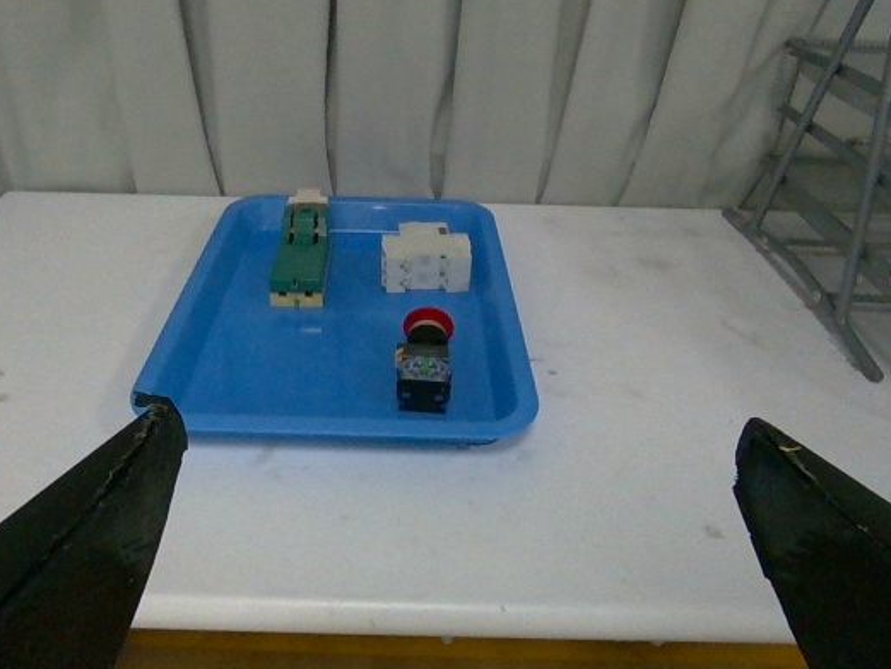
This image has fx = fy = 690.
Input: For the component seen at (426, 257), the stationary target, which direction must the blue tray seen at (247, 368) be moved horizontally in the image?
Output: right
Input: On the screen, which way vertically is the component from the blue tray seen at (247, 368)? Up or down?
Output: up
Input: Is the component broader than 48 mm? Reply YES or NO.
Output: YES
